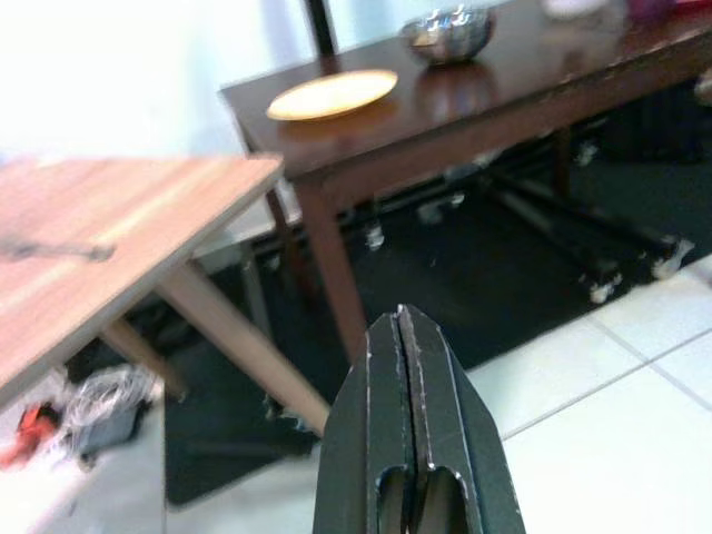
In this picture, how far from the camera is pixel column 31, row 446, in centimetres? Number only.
113.9

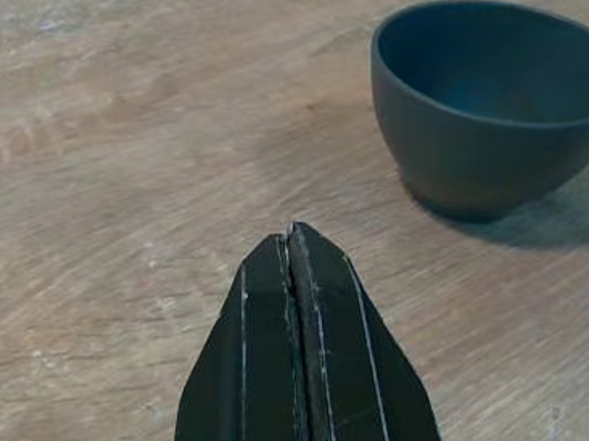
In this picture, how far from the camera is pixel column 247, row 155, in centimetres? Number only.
29.6

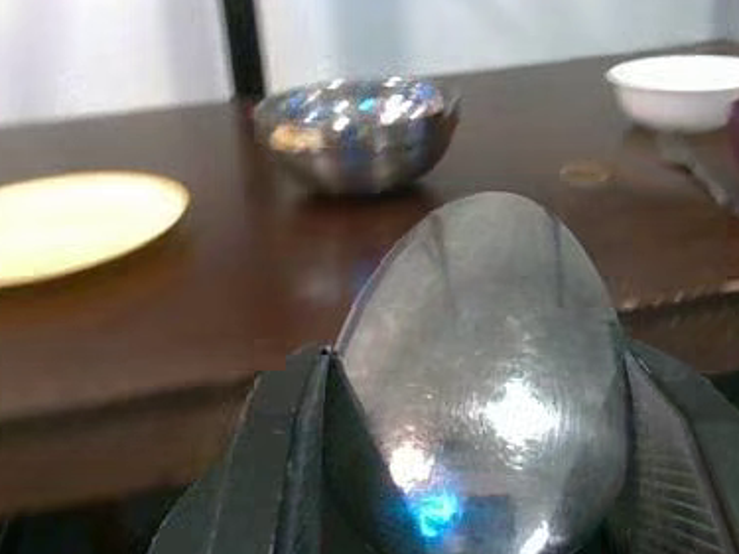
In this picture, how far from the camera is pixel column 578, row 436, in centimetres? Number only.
9.0

